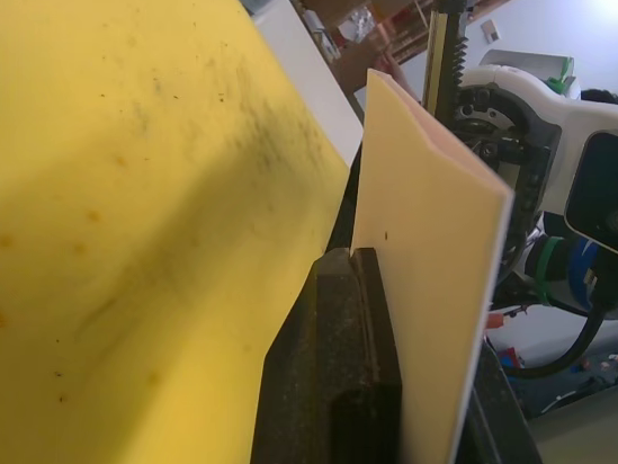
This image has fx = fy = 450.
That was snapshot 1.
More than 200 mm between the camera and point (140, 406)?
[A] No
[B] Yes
[A]
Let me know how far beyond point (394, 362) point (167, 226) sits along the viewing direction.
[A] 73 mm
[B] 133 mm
[B]
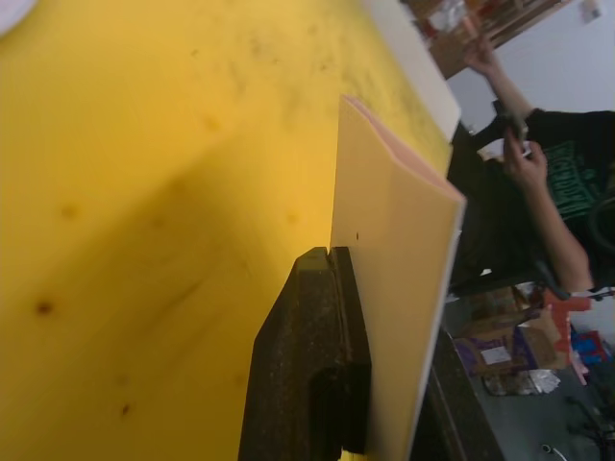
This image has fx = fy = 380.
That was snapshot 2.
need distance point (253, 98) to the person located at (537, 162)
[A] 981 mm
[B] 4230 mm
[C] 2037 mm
[A]
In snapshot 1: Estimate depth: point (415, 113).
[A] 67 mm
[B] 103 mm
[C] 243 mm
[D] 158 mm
[A]
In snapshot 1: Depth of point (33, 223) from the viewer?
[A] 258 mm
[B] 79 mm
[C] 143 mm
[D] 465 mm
[C]
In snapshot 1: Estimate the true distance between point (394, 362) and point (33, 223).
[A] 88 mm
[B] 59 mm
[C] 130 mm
[C]
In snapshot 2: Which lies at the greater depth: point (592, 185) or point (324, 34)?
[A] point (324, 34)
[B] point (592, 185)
[B]
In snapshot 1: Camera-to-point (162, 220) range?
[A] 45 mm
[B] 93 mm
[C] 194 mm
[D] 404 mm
[C]
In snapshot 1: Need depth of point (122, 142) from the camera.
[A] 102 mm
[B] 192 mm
[B]
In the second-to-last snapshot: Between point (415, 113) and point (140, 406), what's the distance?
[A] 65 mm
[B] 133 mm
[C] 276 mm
[B]
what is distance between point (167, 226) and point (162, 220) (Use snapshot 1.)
3 mm
